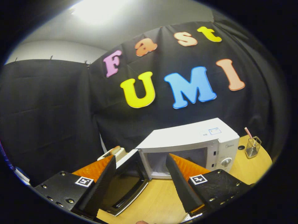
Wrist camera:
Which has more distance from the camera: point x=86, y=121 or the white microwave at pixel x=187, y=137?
point x=86, y=121
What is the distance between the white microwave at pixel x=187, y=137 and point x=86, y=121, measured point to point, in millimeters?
about 992 mm
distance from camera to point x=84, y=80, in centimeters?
about 101.4 cm
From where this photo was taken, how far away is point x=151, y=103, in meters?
about 0.829 m
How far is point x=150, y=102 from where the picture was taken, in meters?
about 0.832 m
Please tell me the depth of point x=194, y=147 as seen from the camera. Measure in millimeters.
about 305 mm
